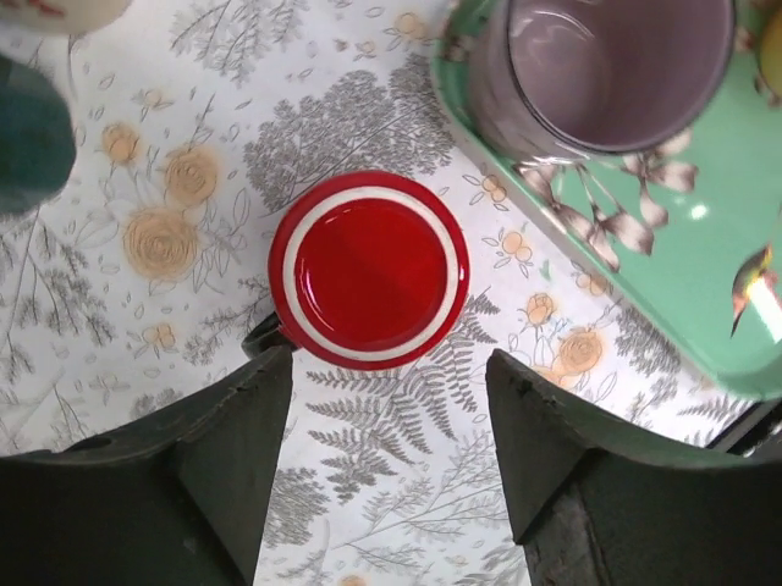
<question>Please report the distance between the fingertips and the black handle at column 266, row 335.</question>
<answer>~119 millimetres</answer>
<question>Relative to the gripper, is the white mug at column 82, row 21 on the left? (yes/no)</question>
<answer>Yes</answer>
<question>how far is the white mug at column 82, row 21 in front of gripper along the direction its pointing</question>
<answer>~167 millimetres</answer>
